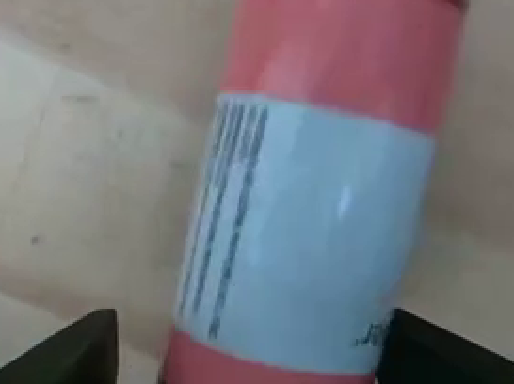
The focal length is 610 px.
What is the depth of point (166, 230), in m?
0.119
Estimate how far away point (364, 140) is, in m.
0.084
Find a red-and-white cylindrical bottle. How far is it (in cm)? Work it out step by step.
Pixel: (313, 238)
Endpoints: (189, 235), (397, 279)
Size in pixels = √((397 - 189)² + (279 - 235)²) = 213 px
Actual size ≈ 3.2 cm
Distance from the camera = focal length · actual size / size in pixels = 610 · 3.2 / 213 = 9.2 cm
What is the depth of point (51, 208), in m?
0.120
